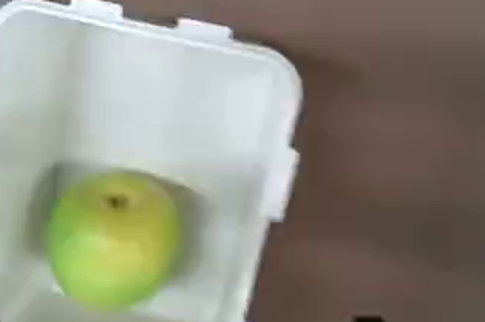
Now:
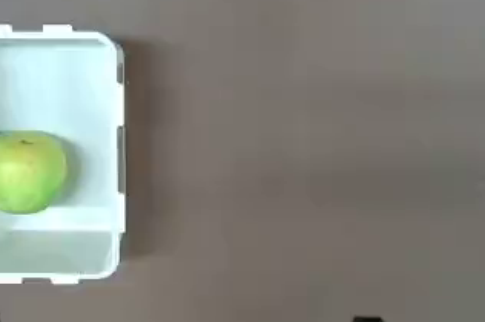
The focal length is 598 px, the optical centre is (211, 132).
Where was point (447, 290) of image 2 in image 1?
out of view
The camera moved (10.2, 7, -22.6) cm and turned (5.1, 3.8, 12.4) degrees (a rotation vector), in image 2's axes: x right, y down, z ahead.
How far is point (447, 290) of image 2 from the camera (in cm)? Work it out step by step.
Same point in image 1: out of view, so can't triangulate
Estimated depth ~ 64.2 cm
